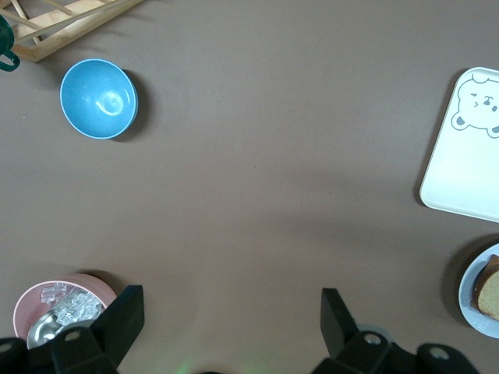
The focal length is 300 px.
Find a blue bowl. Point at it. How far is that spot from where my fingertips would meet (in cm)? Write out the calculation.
Where the fingertips would meet: at (233, 304), depth ≈ 16.4 cm
Blue bowl: at (98, 99), depth ≈ 55.8 cm
Forward = object depth − fingertip depth = 55.8 − 16.4 = 39.4 cm
Right of the fingertips ≈ -27.5 cm
Down from the fingertips ≈ -23.2 cm
Straight-line distance = √(forward² + right² + down²) = √(39.4² + (-27.5)² + (-23.2)²) = 53.4 cm
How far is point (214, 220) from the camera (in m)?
0.615
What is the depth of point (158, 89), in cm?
56.8
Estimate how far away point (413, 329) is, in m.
0.651
